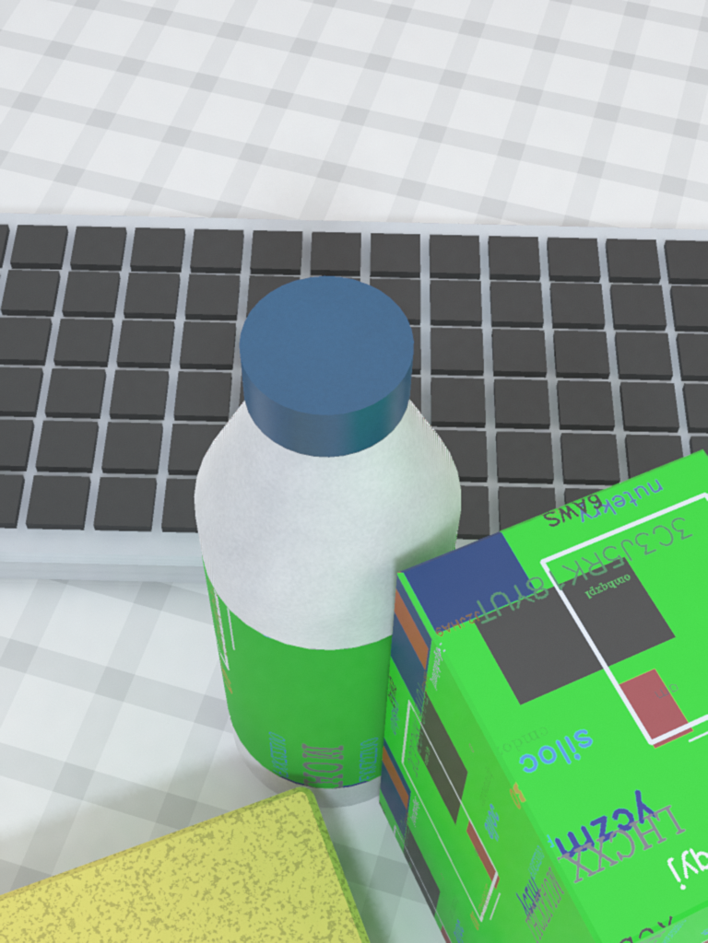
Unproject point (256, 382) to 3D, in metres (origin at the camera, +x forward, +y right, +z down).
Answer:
(0.233, -0.016, -0.015)

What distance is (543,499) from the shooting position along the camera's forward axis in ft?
1.290

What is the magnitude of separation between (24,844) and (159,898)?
55 mm

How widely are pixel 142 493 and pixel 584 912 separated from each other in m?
0.208

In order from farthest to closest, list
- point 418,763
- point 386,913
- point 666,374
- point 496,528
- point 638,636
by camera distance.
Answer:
point 666,374, point 496,528, point 386,913, point 418,763, point 638,636

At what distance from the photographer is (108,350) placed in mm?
420

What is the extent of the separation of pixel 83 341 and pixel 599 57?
229 mm

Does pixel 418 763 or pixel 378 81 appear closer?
pixel 418 763

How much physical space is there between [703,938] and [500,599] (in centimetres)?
7.4

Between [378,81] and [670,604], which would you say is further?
[378,81]

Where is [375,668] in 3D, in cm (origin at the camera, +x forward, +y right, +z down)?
(29.1, 0.5, 4.1)

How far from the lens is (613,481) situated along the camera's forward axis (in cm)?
39.7

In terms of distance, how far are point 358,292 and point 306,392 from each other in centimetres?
2.3

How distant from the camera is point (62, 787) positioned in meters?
0.364

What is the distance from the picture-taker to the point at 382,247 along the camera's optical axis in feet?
1.453

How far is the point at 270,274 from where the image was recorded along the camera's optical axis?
1.444ft

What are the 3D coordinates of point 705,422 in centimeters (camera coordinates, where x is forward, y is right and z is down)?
(40.8, 10.4, -1.5)

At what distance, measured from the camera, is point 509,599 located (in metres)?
0.250

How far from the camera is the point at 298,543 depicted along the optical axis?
25.7 centimetres

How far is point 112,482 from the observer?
0.395 meters

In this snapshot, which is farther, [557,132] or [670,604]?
[557,132]

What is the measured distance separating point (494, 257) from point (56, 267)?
0.457 ft

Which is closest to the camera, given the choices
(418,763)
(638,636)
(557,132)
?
(638,636)
